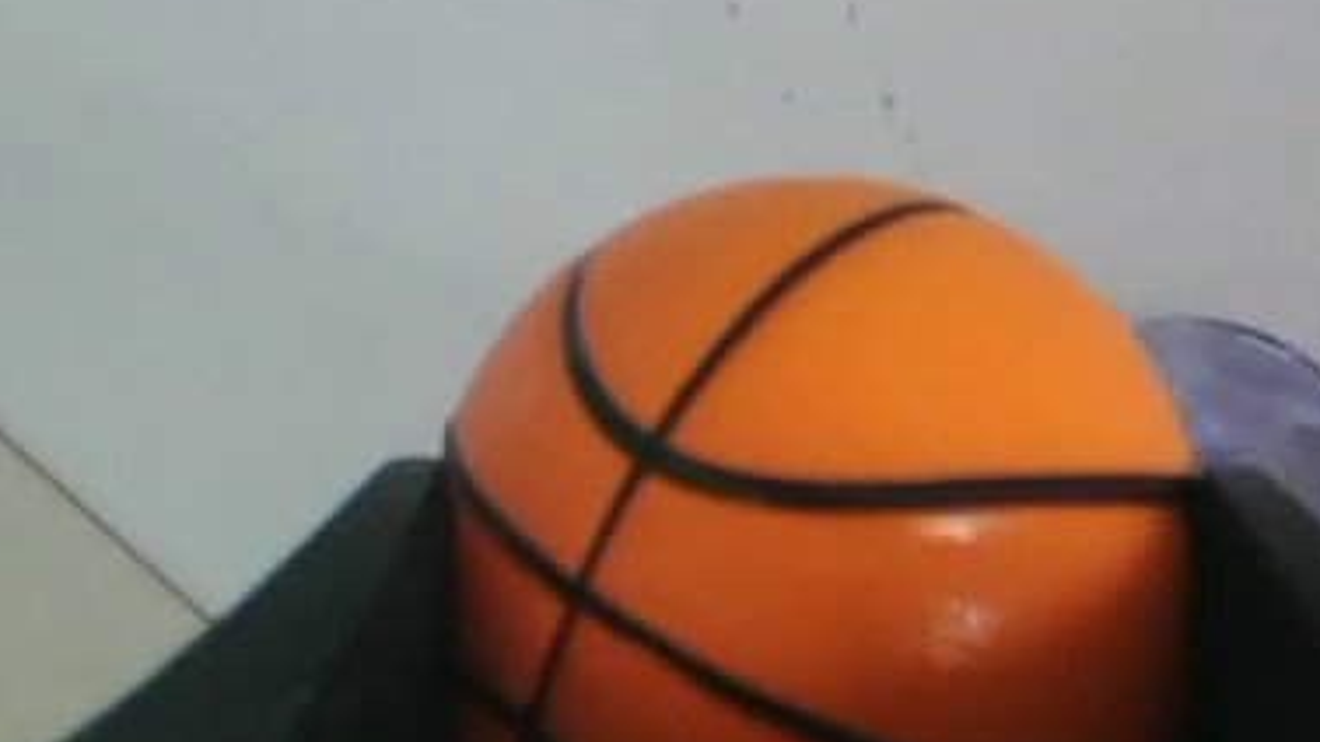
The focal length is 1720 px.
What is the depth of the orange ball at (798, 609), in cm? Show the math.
True span ~ 4.4 cm
Opposite edges: (460, 609), (1181, 609)
Span in the image = 1181 - 460 = 721 px
Distance from the camera = focal length * true span / span in the image = 1720 * 4.4 / 721 = 10.5 cm
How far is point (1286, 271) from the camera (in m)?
0.20
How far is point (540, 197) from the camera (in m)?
0.28
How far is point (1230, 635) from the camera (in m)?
0.10
